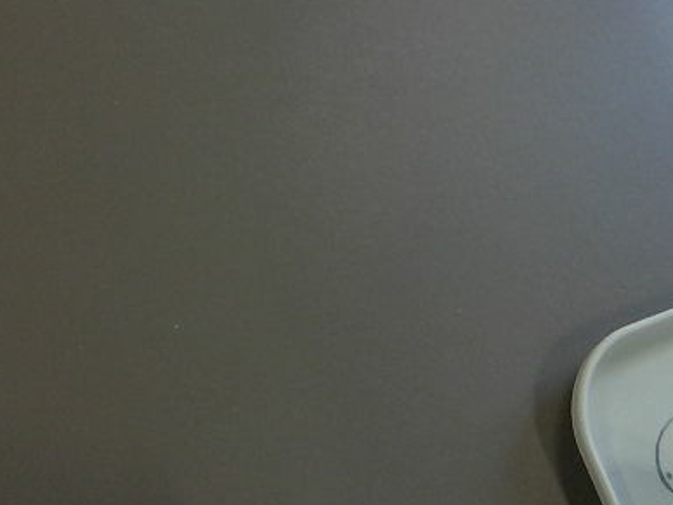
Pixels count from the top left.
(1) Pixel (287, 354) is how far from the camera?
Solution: It's 27.0 centimeters away.
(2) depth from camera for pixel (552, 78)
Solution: I'd estimate 33.2 centimeters.
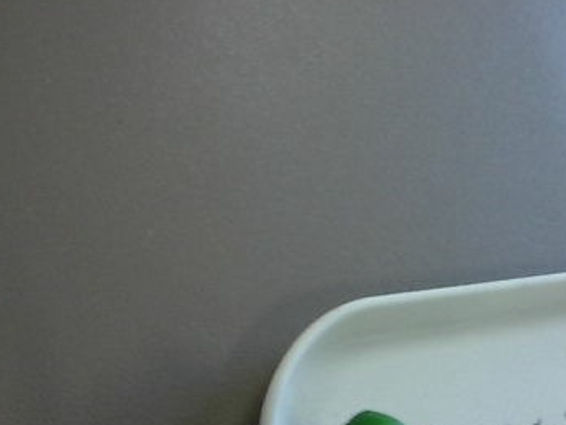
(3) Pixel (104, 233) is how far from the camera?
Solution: It's 19.4 centimeters away.
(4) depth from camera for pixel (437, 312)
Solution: I'd estimate 20.7 centimeters.
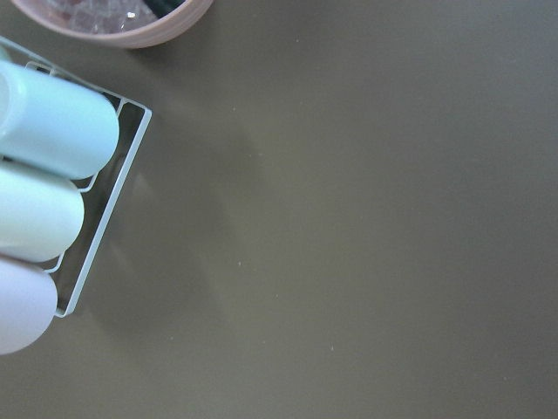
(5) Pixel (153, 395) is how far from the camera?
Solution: It's 41.1 centimeters away.
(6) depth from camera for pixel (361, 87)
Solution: I'd estimate 39.3 centimeters.
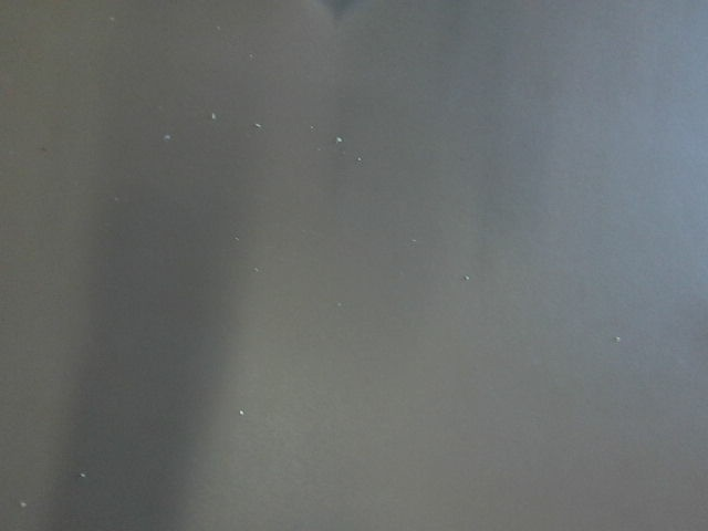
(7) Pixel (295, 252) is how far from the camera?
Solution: It's 33.4 centimeters away.
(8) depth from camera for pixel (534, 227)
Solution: I'd estimate 33.5 centimeters.
